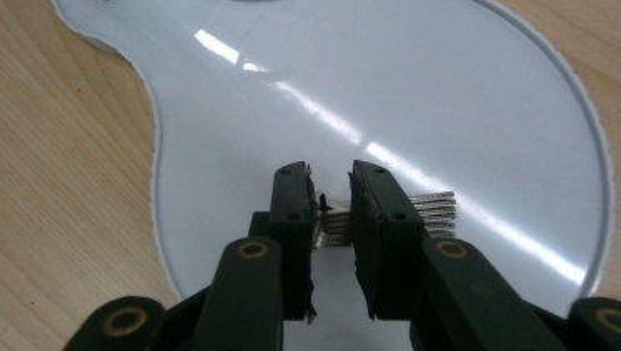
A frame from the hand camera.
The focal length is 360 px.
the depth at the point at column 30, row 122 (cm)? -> 17.2 centimeters
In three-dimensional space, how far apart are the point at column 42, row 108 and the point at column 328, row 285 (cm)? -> 16.0 centimeters
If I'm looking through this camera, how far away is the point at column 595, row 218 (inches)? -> 5.1 inches
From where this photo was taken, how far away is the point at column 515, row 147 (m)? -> 0.134 meters
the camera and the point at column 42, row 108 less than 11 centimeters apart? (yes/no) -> no
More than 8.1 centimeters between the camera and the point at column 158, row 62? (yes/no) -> yes
